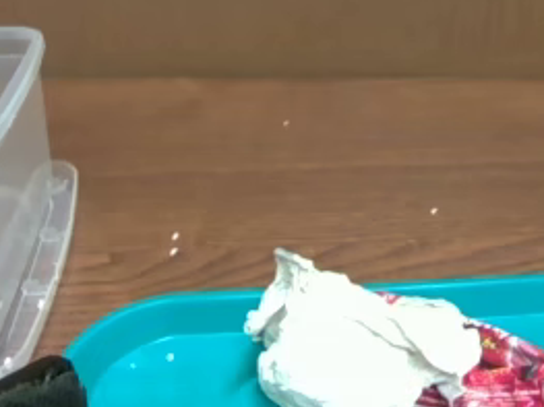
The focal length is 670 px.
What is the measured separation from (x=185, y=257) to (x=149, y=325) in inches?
2.71

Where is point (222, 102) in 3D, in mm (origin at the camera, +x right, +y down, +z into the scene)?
(-39, -84, 571)

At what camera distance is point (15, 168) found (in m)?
0.361

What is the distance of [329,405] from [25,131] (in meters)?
0.211

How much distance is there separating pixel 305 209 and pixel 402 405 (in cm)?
19.0

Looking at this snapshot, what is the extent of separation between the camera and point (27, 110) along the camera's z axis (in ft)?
1.199

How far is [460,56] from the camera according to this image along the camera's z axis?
59.6 centimetres

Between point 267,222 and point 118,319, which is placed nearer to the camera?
point 118,319

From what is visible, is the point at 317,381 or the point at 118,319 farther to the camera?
the point at 118,319

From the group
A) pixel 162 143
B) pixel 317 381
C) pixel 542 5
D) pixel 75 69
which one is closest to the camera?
pixel 317 381

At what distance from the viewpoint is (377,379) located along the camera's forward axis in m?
0.269

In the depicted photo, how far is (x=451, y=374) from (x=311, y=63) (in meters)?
0.396

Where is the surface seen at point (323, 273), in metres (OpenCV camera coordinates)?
(0.023, 0.030, 0.293)

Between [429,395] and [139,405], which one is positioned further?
[139,405]

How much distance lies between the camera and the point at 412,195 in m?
0.445

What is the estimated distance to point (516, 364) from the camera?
0.928ft

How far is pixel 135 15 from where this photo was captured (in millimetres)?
591

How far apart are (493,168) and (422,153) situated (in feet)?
0.175

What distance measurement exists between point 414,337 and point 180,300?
122 mm

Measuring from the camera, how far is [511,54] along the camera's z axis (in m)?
0.594

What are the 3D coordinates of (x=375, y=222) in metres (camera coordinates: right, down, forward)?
(0.066, 0.012, 0.422)

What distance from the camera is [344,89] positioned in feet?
1.925

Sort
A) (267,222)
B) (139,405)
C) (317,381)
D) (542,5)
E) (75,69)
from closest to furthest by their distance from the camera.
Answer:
1. (317,381)
2. (139,405)
3. (267,222)
4. (542,5)
5. (75,69)
